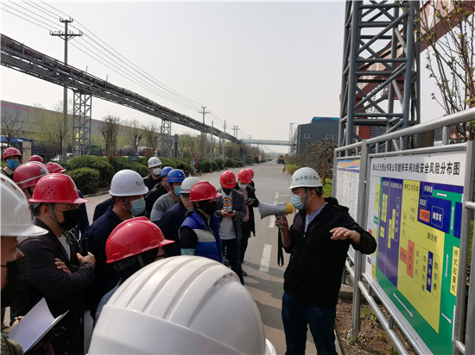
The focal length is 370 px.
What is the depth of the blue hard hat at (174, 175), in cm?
425.0
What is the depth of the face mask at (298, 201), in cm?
292.0
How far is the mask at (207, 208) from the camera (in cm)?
322.0
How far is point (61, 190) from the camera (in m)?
1.84
